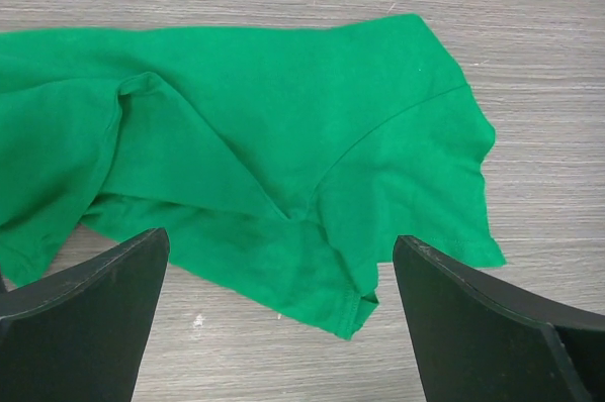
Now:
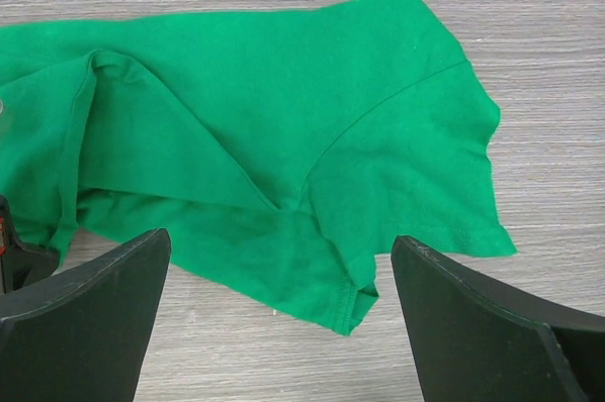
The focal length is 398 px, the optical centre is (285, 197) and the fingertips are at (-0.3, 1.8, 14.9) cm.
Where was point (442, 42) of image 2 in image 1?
[445, 66]
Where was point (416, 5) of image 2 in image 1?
[422, 31]
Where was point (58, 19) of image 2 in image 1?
[76, 26]
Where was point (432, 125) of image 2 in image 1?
[432, 143]
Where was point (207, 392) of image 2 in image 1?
[212, 393]
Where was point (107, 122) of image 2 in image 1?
[125, 129]
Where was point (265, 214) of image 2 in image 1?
[275, 222]
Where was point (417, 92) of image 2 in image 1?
[420, 111]
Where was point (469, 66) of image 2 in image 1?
[469, 89]
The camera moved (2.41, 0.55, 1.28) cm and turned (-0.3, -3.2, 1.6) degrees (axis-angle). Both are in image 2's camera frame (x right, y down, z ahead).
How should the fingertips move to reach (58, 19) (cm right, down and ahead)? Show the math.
In image 1: (76, 26)
Lens distortion: small
With the camera's turn undone = (76, 26) rotated by (0.3, 3.2, -1.6) degrees = (99, 34)
Disparity in x = 99 − 58 = 41 px
Pixels from centre = 99 − 285 = -186 px
Depth = (focal length × move right − pixels from centre × move ahead) ÷ disparity = (398 × 2.41 − (-186) × 1.28) ÷ 41 = (959.18 − (-238.08)) ÷ 41 = 1197.26 ÷ 41 = 29.2 cm
Right of the camera ≈ -16.9 cm
Down from the camera ≈ -13.3 cm
From the fingertips = (right, down, depth) − fingertips = (-16.9, -13.3, 29.2) − (-0.3, 1.8, 14.9) = (-16.6, -15.1, 14.3) cm
Between the fingers? no
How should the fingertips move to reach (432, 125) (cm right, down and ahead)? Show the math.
In image 1: (432, 143)
Lens distortion: small
With the camera's turn undone = (432, 143) rotated by (0.3, 3.2, -1.6) degrees = (456, 135)
Disparity in x = 456 − 432 = 24 px
Pixels from centre = 456 − 285 = 171 px
Depth = (focal length × move right − pixels from centre × move ahead) ÷ disparity = (398 × 2.41 − 171 × 1.28) ÷ 24 = (959.18 − 218.88) ÷ 24 = 740.3 ÷ 24 = 30.8 cm
Right of the camera = (x − centre x) × depth ÷ focal length = (432 − 285) × 30.8 ÷ 398 = 11.4 cm
Down from the camera = (y − centre y) × depth ÷ focal length = (125 − 197) × 30.8 ÷ 398 = -5.6 cm
From the fingertips = (right, down, depth) − fingertips = (11.4, -5.6, 30.8) − (-0.3, 1.8, 14.9) = (11.7, -7.4, 15.9) cm
Between the fingers? no
